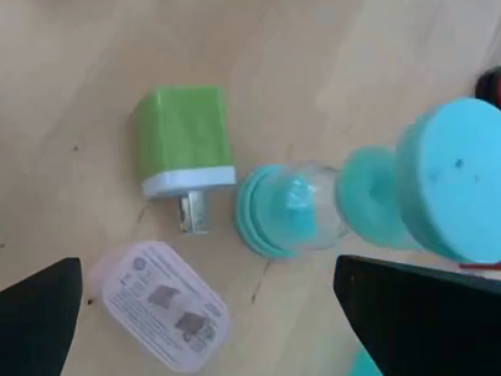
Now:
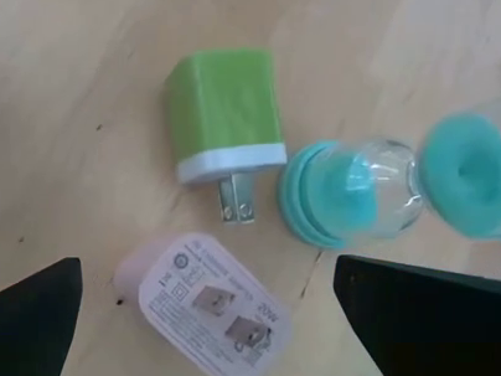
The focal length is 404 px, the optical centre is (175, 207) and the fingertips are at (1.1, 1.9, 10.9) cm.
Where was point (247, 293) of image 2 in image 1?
[194, 291]
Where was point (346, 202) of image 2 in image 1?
[289, 218]
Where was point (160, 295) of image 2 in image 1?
[121, 293]
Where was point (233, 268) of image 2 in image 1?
[184, 271]
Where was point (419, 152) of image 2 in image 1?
[337, 177]
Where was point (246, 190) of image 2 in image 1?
[201, 206]
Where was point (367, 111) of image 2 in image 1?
[313, 138]
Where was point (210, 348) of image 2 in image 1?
[162, 337]
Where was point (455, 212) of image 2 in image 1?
[365, 227]
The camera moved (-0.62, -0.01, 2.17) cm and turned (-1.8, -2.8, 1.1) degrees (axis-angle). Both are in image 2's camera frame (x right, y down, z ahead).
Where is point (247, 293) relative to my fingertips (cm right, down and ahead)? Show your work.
Match in image 1: (194, 291)
Lens distortion: small
Without the rotation = (194, 291) rotated by (1.8, 2.8, -1.1) degrees = (215, 278)
Shift in x = 215 − 247 = -32 px
Pixels from centre = 215 − 175 = 40 px
Depth = (focal length × move right − pixels from centre × move ahead) ÷ shift = (404 × (-0.62) − 40 × 2.17) ÷ (-32) = (-250.48 − 86.8) ÷ (-32) = -337.28 ÷ (-32) = 10.5 cm
Right of the camera = (x − centre x) × depth ÷ focal length = (247 − 175) × 10.5 ÷ 404 = 1.9 cm
Down from the camera = (y − centre y) × depth ÷ focal length = (293 − 207) × 10.5 ÷ 404 = 2.2 cm
From the fingertips = (right, down, depth) − fingertips = (1.9, 2.2, 10.5) − (1.1, 1.9, 10.9) = (0.8, 0.3, -0.4) cm
If I closed now, would that point be between the fingertips? yes
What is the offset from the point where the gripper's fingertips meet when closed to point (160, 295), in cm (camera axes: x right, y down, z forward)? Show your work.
Match in image 1: (121, 293)
Lens distortion: small
Without the rotation = (121, 293) rotated by (1.8, 2.8, -1.1) degrees = (143, 280)
Shift in x = 143 − 160 = -17 px
Pixels from centre = 143 − 175 = -32 px
Depth = (focal length × move right − pixels from centre × move ahead) ÷ shift = (404 × (-0.62) − (-32) × 2.17) ÷ (-17) = (-250.48 − (-69.44)) ÷ (-17) = -181.04 ÷ (-17) = 10.6 cm
Right of the camera = (x − centre x) × depth ÷ focal length = (160 − 175) × 10.6 ÷ 404 = -0.4 cm
Down from the camera = (y − centre y) × depth ÷ focal length = (295 − 207) × 10.6 ÷ 404 = 2.3 cm
From the fingertips = (right, down, depth) − fingertips = (-0.4, 2.3, 10.6) − (1.1, 1.9, 10.9) = (-1.5, 0.4, -0.3) cm
If I closed now, would that point be between the fingertips? yes
